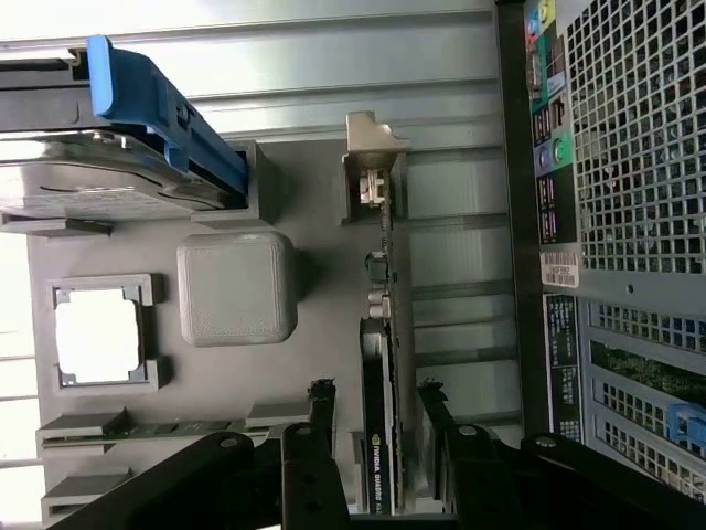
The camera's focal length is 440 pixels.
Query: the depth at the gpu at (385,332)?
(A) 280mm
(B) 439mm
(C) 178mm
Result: C
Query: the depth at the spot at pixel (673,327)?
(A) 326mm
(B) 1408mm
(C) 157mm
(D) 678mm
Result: C
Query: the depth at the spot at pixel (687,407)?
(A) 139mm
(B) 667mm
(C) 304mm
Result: A
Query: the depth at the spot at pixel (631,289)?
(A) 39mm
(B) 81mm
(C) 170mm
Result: C
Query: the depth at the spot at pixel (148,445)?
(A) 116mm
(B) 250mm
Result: B
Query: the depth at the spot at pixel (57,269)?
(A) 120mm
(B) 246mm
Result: B
